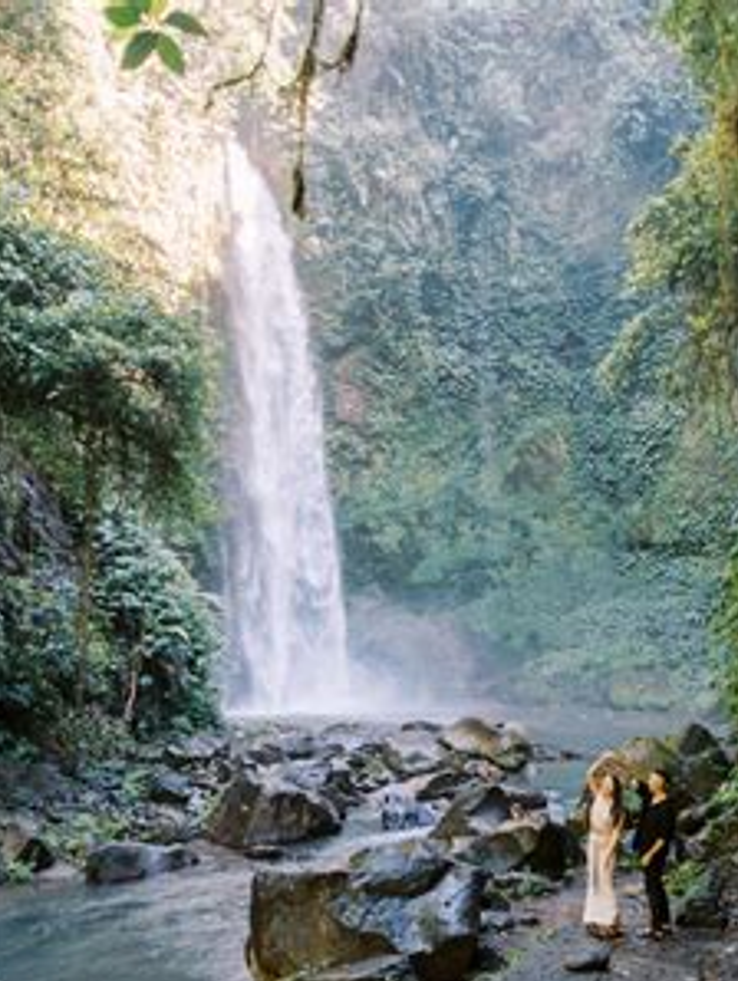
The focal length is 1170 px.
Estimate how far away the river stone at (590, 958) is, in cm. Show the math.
Edges: (564, 963), (611, 958)
Real size ≈ 25.7 cm
Size in pixels = √((611 - 564)² + (963 - 958)²) = 47 px
Depth = focal length · real size / size in pixels = 1170 · 25.7 / 47 = 639.8 cm
